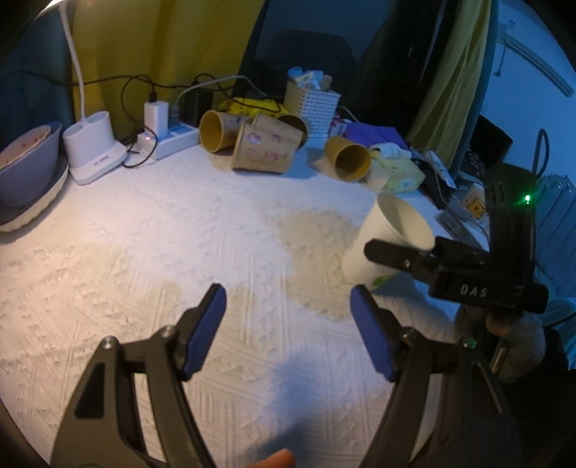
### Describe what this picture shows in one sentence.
A black robotic gripper is over a pale tabletop with another black robot arm at a white cylindrical object on the right, while cups, a small white basket, cables and other items sit toward the back.

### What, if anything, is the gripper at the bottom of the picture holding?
Nothing

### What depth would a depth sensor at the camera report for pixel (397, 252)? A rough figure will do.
6 inches

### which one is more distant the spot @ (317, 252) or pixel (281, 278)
the spot @ (317, 252)

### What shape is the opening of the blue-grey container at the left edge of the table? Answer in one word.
Round

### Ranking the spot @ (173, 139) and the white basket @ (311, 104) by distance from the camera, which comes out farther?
the white basket

